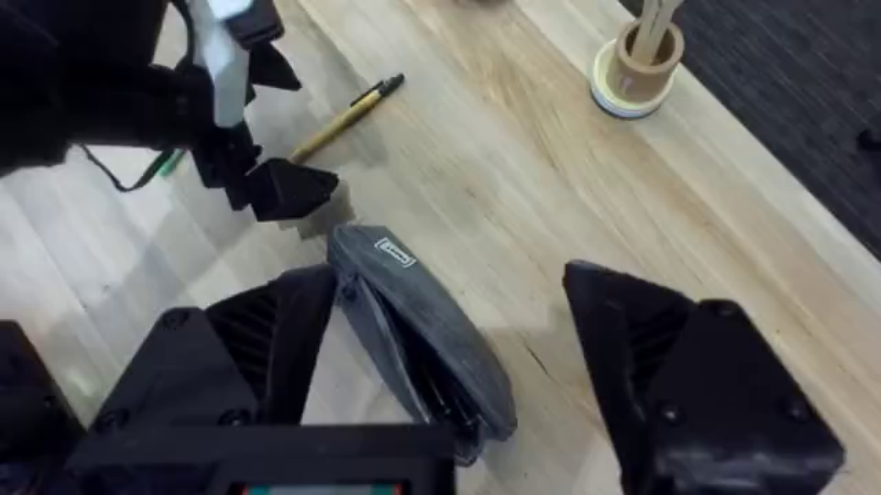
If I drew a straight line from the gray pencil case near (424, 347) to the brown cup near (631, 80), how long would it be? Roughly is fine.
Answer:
Approximately 31 cm.
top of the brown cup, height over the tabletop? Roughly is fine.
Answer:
It reaches 8 cm.
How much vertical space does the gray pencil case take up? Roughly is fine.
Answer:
Its top is 10 cm up.
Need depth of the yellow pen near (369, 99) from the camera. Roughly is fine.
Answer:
Somewhere near 52 cm.
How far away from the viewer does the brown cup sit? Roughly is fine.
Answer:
Depth: 47 cm.
